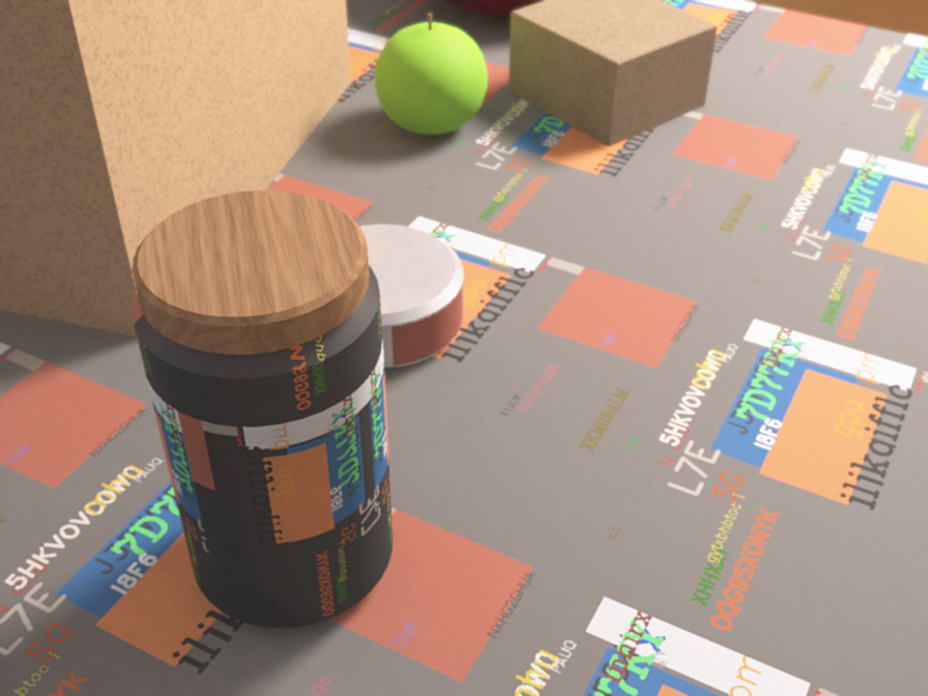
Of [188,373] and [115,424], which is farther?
[115,424]

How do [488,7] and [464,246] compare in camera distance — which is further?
[488,7]

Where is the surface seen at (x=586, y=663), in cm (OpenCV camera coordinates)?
(4.6, 12.0, 41.5)

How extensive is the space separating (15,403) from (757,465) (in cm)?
34.9

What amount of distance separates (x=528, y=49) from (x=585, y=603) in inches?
16.83

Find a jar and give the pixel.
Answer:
(270, 401)

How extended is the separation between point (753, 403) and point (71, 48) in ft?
1.14

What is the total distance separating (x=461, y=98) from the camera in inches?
27.15

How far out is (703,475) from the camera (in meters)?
0.49

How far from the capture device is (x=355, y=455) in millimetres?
381

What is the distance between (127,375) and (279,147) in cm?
20.5

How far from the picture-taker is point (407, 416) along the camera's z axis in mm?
519

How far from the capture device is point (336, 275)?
34.5 cm

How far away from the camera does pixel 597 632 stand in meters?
0.43

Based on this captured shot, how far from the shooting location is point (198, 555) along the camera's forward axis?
16.17 inches

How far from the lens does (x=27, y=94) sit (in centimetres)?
48.4

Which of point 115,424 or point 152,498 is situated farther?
point 115,424

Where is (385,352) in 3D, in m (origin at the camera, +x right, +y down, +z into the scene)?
(-0.038, 0.002, 0.532)
